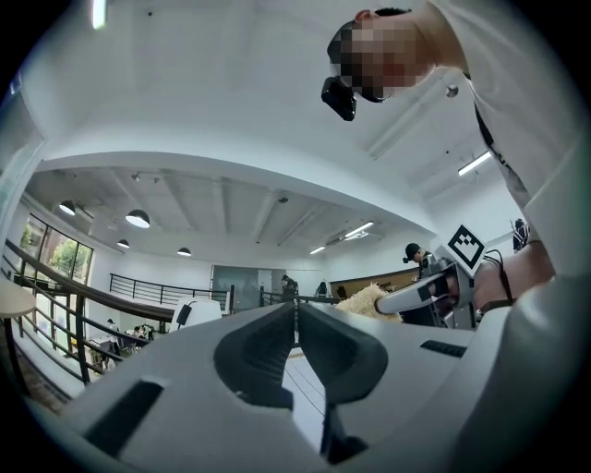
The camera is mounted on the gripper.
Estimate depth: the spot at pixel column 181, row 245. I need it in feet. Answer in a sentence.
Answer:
Measured from the camera, the spot at pixel column 181, row 245 is 14.8 ft away.
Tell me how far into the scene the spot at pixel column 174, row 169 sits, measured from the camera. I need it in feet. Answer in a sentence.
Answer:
From where the picture was taken, the spot at pixel column 174, row 169 is about 3.2 ft away.
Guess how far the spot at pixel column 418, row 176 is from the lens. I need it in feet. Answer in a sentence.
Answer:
The spot at pixel column 418, row 176 appears at a camera distance of 8.7 ft.
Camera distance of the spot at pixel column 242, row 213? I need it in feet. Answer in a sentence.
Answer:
The spot at pixel column 242, row 213 sits 14.4 ft from the camera.
